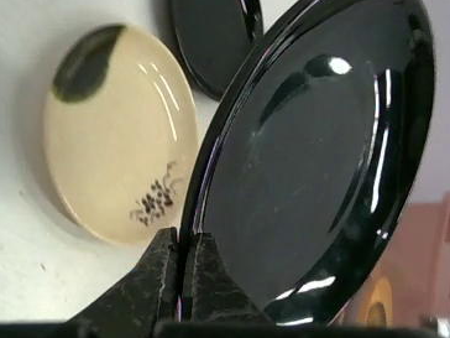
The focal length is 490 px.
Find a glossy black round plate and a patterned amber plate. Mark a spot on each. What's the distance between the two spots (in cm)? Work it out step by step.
Glossy black round plate: pixel (307, 164), depth ~ 18.5 cm
Patterned amber plate: pixel (120, 112), depth ~ 34.5 cm
Difference across the image ~ 10.9 cm
Depth difference = 34.5 - 18.5 = 16.0 cm
Straight-line distance = sqrt(difference across the image**2 + depth difference**2) = sqrt(10.9**2 + 16.0**2) = 19.4 cm
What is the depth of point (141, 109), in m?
0.36
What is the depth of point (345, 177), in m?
0.21
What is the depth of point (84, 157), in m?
0.32
